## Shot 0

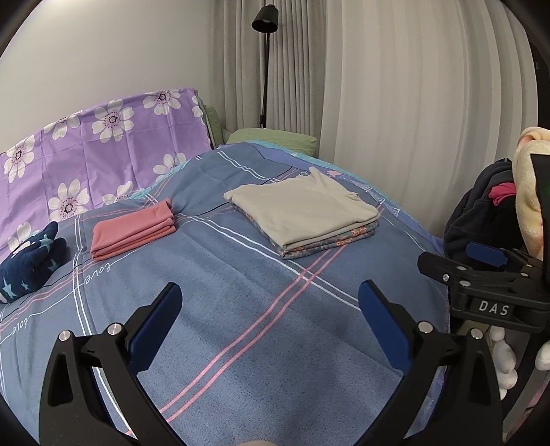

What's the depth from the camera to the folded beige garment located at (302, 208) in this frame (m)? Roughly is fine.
0.36 metres
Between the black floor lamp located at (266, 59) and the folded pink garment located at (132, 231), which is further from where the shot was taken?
The black floor lamp
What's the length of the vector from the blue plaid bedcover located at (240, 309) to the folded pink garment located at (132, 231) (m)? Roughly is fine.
0.27 metres
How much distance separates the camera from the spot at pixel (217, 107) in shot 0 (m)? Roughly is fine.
1.31 metres
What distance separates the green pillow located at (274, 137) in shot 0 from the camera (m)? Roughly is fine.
0.90 metres
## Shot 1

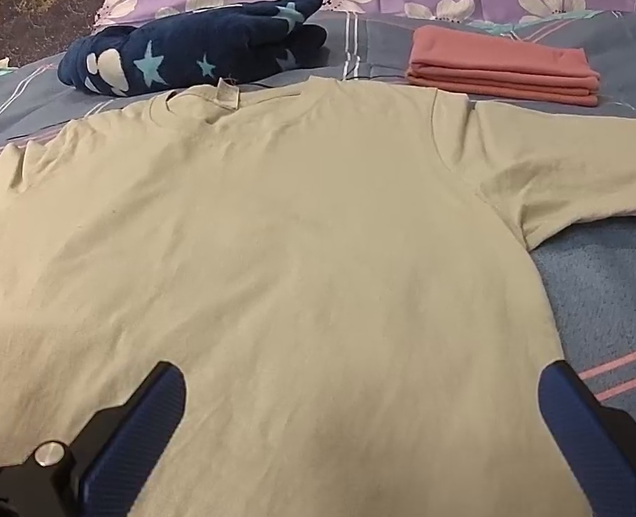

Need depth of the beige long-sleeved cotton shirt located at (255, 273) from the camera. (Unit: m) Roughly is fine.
0.24 metres
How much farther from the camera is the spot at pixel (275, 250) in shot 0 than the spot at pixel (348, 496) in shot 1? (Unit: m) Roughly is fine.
0.16 metres
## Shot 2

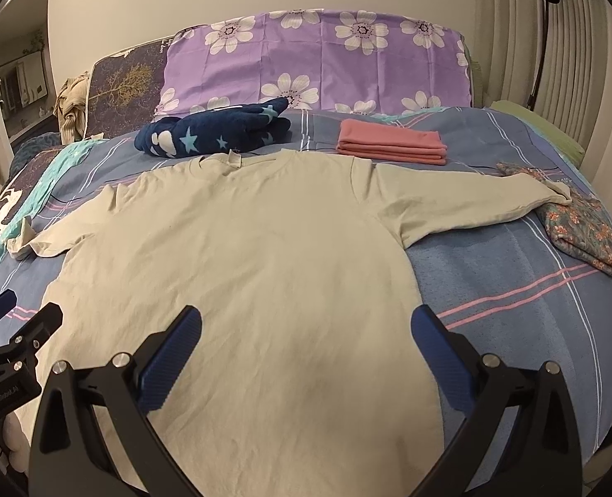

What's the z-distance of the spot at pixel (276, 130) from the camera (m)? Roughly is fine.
0.51 metres
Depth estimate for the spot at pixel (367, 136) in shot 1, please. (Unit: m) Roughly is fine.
0.33 metres
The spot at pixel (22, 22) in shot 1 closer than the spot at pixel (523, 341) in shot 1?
No
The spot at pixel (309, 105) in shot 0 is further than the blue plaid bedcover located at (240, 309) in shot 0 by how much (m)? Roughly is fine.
0.66 metres
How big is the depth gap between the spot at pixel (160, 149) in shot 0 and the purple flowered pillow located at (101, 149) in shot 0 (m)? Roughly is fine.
0.21 metres
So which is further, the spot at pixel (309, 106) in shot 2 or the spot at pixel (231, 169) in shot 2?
The spot at pixel (309, 106) in shot 2
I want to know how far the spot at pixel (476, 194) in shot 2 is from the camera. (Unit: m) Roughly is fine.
0.30 metres
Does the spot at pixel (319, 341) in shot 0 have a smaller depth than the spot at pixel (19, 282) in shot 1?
Yes
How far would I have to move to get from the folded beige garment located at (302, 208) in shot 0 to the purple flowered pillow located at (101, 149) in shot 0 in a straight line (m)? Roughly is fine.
1.00 metres
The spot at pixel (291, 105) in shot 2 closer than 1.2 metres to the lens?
Yes
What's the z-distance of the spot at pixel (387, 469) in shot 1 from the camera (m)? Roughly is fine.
0.16 metres
